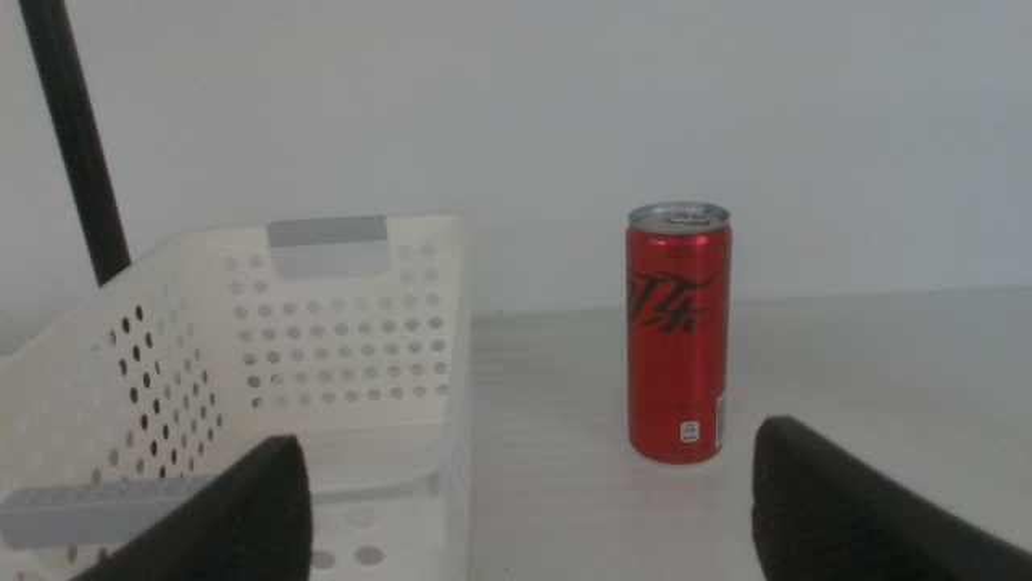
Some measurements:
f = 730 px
What's the distance from my viewpoint to the red can, in millimeters? A rough figure will do. 390 millimetres
How much length does the red can have, in millimeters? A rough figure will do. 153 millimetres
What's the distance from my viewpoint to the dustbin, in millimeters? A rough figure will do. 466 millimetres
